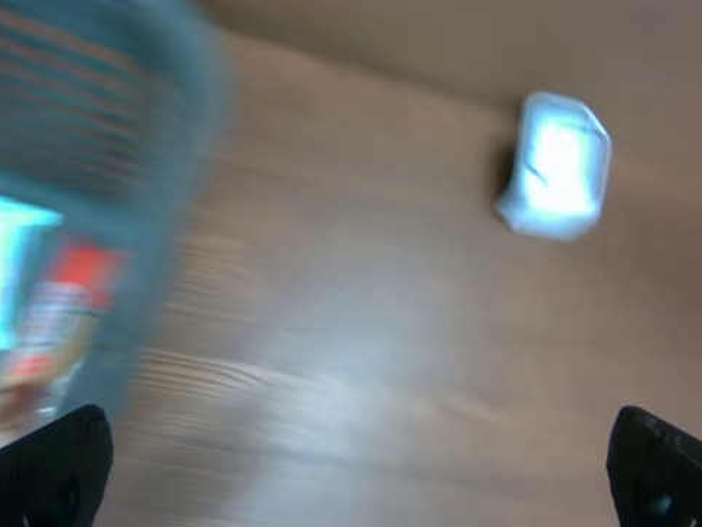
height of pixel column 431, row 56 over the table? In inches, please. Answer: 1.6
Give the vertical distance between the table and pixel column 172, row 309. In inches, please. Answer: 0.0
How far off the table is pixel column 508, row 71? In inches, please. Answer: 2.3
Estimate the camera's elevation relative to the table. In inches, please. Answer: 18.6
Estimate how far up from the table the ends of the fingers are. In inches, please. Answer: 14.7
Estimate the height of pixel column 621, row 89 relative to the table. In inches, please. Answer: 3.4
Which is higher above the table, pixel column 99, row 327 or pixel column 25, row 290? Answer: pixel column 25, row 290
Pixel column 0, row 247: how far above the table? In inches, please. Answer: 2.3
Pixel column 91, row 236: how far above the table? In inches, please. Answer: 1.1
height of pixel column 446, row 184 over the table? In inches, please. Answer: 0.0
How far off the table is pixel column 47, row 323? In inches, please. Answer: 1.8
